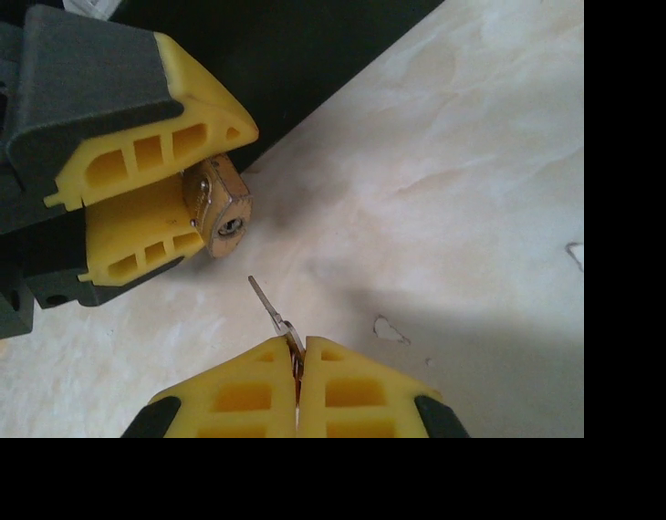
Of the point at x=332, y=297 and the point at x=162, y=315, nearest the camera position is the point at x=332, y=297.
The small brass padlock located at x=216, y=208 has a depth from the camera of 10.9 cm.
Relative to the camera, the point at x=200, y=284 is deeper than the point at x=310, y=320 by 5.3 cm.
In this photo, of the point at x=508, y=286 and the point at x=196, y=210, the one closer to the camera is the point at x=508, y=286.
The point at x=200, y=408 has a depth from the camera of 6.2 cm.
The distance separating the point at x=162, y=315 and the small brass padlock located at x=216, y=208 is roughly 10.1 cm.
